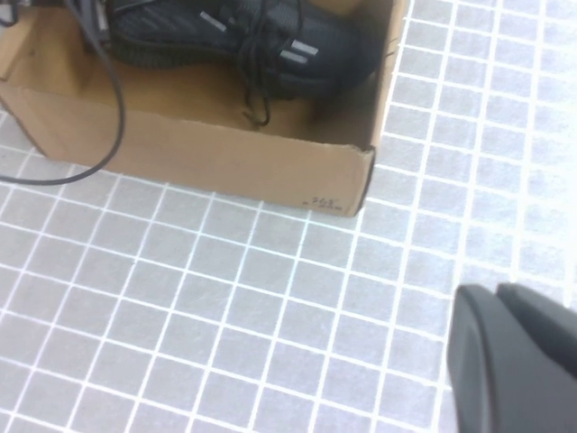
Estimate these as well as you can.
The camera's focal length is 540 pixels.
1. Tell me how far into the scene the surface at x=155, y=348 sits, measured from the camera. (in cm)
~47.7 centimeters
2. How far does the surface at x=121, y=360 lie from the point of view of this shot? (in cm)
~47.3 centimeters
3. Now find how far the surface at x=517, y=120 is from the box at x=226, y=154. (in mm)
~315 millimeters
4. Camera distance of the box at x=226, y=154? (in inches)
~17.9 inches
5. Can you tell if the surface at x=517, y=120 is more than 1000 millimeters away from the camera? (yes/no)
no
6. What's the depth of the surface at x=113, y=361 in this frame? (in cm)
~47.3 centimeters
